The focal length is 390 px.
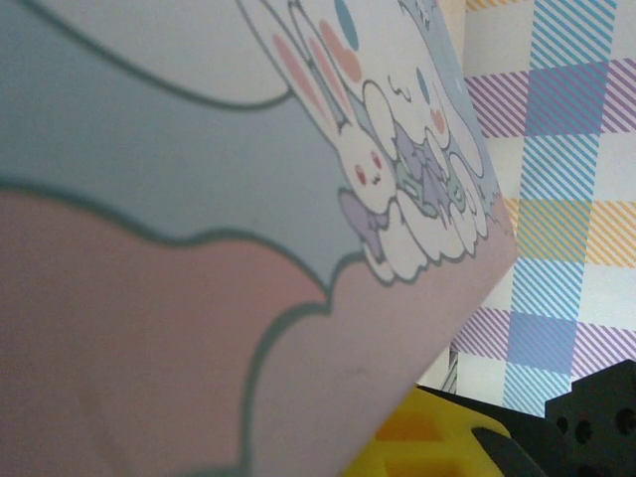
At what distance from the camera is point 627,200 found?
501 millimetres

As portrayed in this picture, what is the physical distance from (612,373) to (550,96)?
53.1 cm

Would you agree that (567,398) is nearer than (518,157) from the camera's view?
Yes

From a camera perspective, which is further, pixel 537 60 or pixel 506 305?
pixel 506 305

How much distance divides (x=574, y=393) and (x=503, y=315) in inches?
21.55

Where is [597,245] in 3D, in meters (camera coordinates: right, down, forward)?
(0.390, 0.008, 0.528)

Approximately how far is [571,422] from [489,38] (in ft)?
1.882

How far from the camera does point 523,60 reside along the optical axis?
52.8 cm

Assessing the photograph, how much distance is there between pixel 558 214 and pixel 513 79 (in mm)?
198

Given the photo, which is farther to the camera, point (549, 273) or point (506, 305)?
point (506, 305)

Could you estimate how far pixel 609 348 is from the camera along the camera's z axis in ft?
1.791

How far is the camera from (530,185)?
555 mm

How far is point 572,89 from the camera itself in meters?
0.507

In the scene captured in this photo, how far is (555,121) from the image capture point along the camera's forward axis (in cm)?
52.4

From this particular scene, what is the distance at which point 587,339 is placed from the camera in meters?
0.558

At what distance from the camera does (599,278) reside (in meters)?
0.535

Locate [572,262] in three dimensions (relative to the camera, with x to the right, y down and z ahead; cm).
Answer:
(36.9, 3.3, 54.7)
